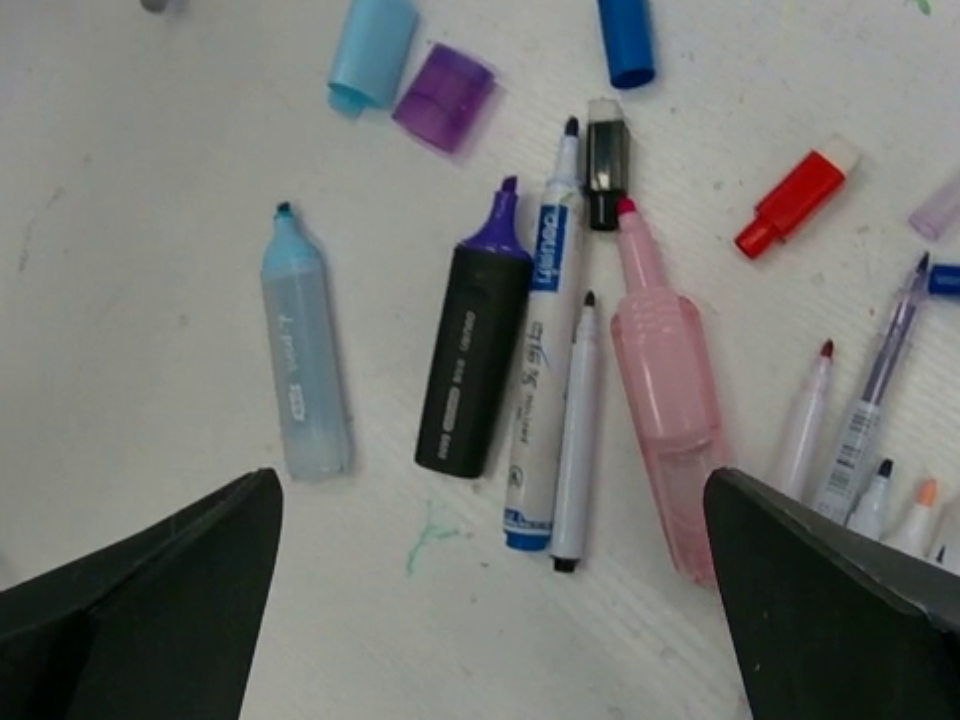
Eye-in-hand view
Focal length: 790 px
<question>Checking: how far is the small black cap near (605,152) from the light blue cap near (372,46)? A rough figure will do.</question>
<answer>~4 inches</answer>
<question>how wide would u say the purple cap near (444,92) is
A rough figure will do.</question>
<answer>~1 inch</answer>
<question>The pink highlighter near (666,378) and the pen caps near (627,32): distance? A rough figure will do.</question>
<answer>~4 inches</answer>
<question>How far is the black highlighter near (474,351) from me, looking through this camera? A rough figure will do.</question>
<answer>~10 inches</answer>
